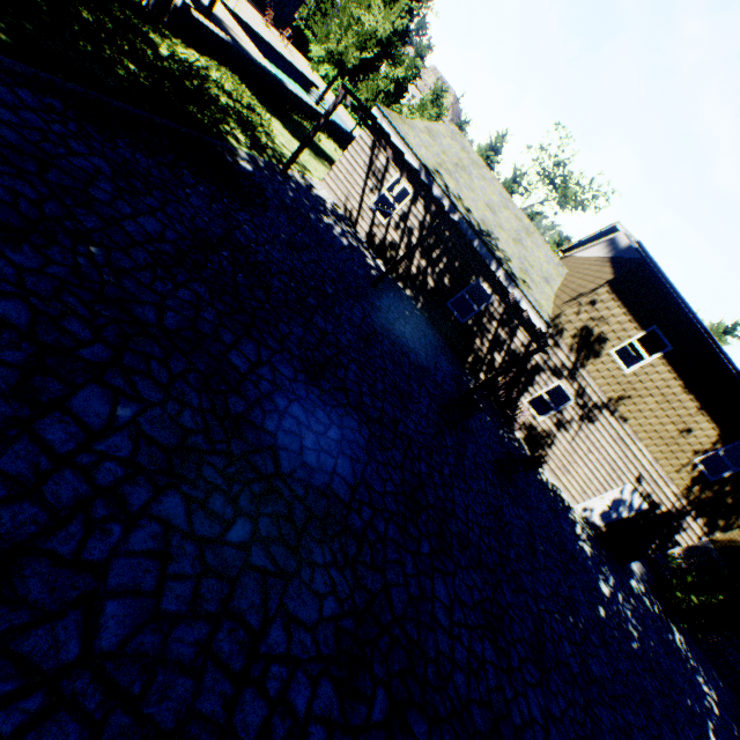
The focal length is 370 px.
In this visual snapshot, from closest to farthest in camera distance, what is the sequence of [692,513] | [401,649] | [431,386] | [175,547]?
[175,547] → [401,649] → [431,386] → [692,513]

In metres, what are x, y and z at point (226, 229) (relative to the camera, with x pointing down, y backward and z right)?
(-2.87, -7.55, -2.94)

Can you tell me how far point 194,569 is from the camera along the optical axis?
11.6ft

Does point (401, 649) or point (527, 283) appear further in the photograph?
point (527, 283)

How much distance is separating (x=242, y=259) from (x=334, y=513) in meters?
5.14

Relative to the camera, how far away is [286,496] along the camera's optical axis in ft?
15.8

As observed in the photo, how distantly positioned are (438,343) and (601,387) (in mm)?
6228

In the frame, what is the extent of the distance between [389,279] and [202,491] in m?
11.8

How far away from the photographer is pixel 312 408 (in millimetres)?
6273

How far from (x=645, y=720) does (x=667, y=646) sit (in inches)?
268

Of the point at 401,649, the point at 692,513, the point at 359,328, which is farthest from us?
the point at 692,513

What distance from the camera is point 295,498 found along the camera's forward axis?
490cm

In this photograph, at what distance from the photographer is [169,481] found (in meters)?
3.83

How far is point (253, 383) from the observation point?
18.3 feet

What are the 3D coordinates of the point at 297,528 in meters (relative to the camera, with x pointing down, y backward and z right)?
(2.00, -4.66, -0.91)

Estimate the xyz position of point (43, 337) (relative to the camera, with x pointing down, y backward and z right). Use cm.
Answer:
(-33, -373, -329)

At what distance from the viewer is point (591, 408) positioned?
14.1 metres

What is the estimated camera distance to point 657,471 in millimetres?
13961

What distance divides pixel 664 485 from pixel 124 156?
62.3 feet

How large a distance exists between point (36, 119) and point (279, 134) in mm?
11028

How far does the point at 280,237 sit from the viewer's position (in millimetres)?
9250

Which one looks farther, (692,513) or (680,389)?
(692,513)

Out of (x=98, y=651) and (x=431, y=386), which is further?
(x=431, y=386)
